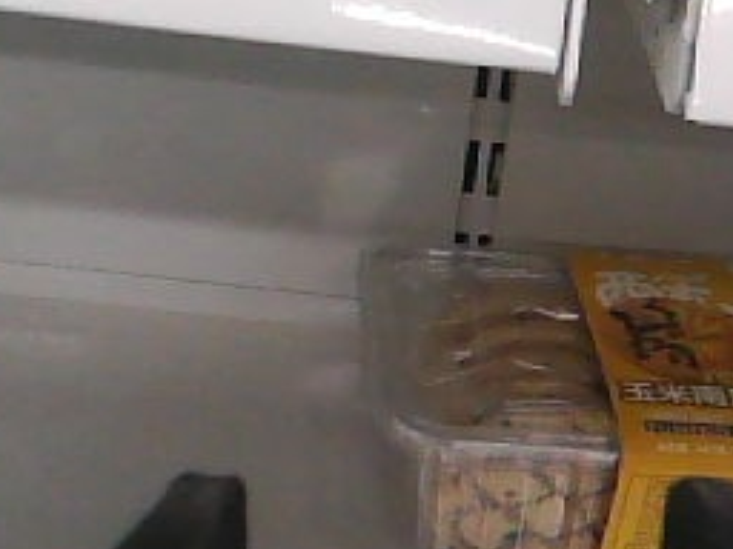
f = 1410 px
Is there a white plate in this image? No.
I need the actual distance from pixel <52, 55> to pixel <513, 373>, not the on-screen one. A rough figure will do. 28cm.
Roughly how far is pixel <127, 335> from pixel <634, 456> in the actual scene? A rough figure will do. 30cm.
